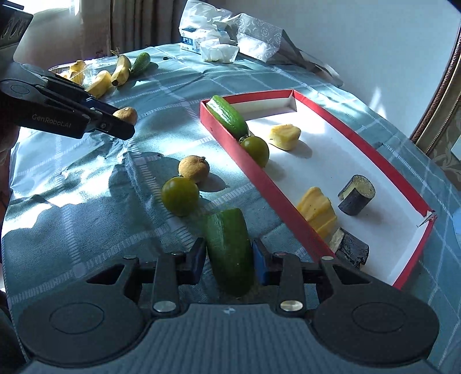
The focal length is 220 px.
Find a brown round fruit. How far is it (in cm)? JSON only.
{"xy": [194, 168], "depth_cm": 20.8}
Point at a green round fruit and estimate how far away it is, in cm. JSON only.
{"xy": [180, 192], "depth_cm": 18.0}
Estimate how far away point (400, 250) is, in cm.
19.3
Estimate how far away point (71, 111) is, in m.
0.12
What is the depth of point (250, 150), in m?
0.22
